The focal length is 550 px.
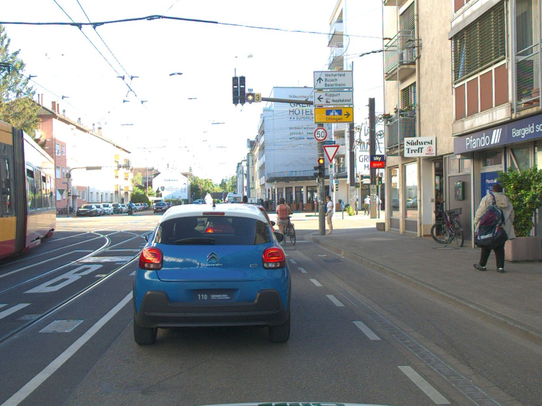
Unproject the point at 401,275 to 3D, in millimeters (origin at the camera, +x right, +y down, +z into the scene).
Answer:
(2544, 1349, 10679)

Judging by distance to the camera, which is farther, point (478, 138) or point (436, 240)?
point (436, 240)

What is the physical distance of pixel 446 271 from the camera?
1049 cm

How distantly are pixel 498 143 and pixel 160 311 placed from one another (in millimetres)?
9905

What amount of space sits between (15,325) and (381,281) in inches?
253

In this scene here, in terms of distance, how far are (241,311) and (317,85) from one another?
18.8 m

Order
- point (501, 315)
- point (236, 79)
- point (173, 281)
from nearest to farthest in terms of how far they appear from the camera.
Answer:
point (173, 281) → point (501, 315) → point (236, 79)

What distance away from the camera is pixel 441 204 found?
16.3 m

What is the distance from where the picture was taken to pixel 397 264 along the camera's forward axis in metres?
12.1

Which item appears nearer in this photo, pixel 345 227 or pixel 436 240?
pixel 436 240

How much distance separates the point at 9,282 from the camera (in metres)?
10.7

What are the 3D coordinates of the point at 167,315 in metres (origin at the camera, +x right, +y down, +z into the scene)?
(-1.02, 1.05, 5.38)

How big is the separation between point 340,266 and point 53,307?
6.84 metres

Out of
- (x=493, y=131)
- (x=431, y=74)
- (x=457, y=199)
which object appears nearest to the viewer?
(x=493, y=131)

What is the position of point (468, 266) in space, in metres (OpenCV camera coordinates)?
(3.96, 1.22, 10.95)

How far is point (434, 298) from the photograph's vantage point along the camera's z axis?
862cm

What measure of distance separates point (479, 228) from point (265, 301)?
6126mm

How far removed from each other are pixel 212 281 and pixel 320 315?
252cm

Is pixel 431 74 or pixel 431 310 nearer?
pixel 431 310

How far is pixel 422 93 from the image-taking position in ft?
61.7

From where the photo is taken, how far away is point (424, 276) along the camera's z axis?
10.1m

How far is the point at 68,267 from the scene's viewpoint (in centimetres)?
1294

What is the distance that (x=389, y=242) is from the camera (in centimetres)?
1721
